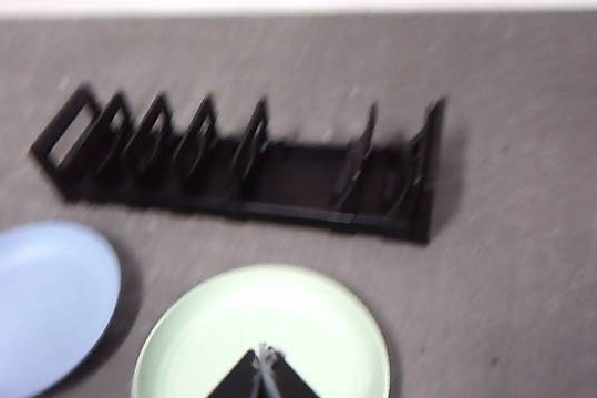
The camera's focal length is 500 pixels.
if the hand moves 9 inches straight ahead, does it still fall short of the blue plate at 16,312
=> yes
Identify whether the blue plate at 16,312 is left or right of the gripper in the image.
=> left
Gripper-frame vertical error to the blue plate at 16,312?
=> down 5.7 inches
